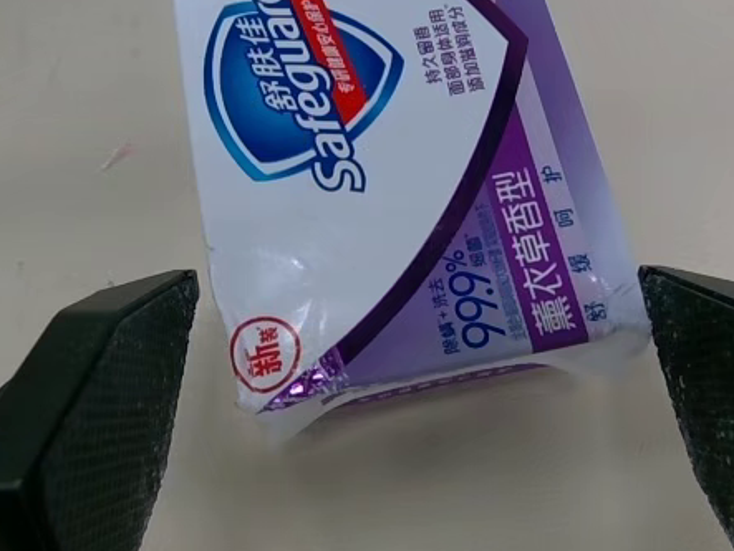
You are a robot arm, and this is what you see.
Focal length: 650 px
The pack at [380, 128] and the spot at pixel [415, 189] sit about 0.5 in from each other.
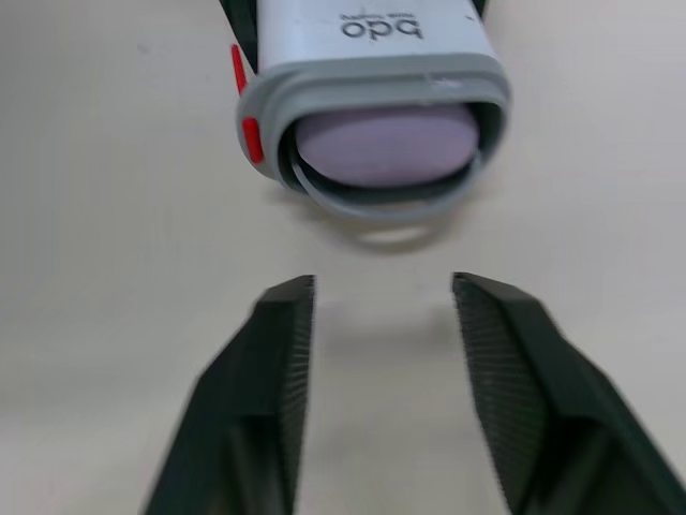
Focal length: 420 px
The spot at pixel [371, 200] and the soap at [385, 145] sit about 0.8 in from each other.
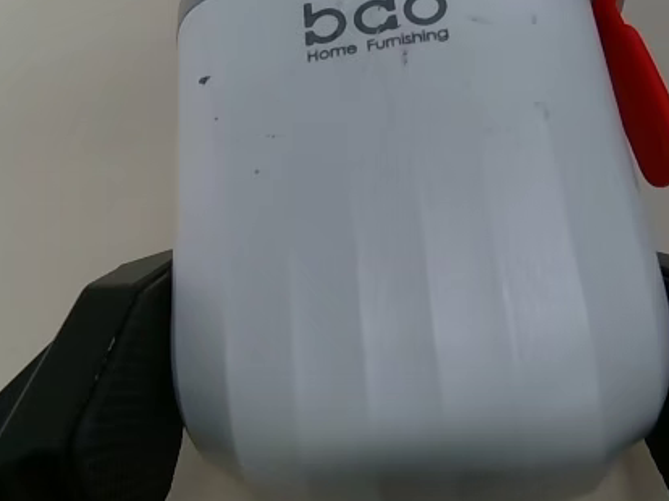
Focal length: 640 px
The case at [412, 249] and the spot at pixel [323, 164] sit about 0.6 in from each other.
